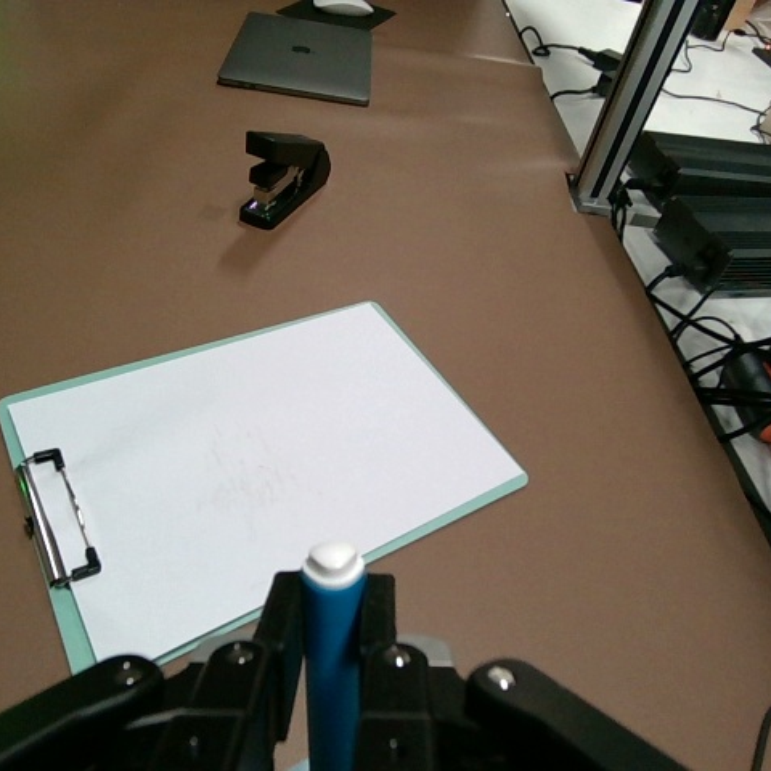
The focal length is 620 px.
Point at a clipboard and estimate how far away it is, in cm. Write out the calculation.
Pixel: (222, 456)
Edges: (57, 538), (475, 416)
Size in the image = sqrt((475 - 57)^2 + (538 - 416)^2) = 435 px
True size: about 29.9 cm
Distance = focal length * true size / size in the image = 620 * 29.9 / 435 = 42.6 cm
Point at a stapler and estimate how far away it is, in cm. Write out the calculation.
Pixel: (294, 169)
Edges: (282, 220), (289, 136)
Size in the image = sqrt((289 - 282)^2 + (220 - 136)^2) = 84 px
True size: about 8.3 cm
Distance = focal length * true size / size in the image = 620 * 8.3 / 84 = 61.3 cm
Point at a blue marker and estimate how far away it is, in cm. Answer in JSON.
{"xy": [333, 569], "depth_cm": 14.3}
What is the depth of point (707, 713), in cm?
35.3
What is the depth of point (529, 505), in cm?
43.8
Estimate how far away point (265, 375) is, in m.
0.482
